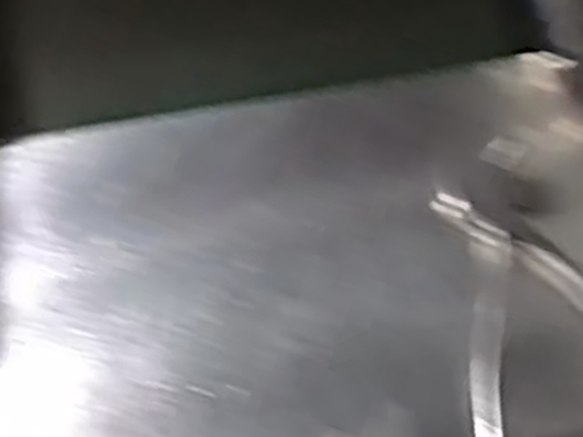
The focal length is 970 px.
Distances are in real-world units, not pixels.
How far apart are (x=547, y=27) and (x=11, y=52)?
1.106 feet

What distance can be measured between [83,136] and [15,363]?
0.433ft

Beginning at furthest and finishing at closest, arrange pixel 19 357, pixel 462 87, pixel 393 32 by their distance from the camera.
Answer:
pixel 393 32
pixel 462 87
pixel 19 357

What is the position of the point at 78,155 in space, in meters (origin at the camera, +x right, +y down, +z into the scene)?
(-0.118, -0.035, 0.535)

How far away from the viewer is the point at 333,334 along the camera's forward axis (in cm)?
53.1

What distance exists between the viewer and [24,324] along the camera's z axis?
1.711ft

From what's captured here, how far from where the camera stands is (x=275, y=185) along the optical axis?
0.548m

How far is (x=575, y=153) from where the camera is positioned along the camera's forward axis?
0.588 meters

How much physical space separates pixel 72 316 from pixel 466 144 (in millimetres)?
251

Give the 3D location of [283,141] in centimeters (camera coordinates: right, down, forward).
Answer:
(-0.5, -4.3, 55.5)

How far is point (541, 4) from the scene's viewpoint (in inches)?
25.31

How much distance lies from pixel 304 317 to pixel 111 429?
12.2cm

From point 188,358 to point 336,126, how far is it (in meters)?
0.160

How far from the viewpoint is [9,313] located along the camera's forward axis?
0.520m

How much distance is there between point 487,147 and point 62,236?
0.253 metres

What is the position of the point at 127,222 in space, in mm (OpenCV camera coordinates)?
(-91, 2, 535)

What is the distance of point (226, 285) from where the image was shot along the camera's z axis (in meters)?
0.532

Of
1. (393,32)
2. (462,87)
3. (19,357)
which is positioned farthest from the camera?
(393,32)

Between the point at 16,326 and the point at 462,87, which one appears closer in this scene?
the point at 16,326

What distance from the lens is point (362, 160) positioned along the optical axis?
57.0 centimetres

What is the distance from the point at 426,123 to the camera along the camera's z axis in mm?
591

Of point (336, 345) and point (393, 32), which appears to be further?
point (393, 32)
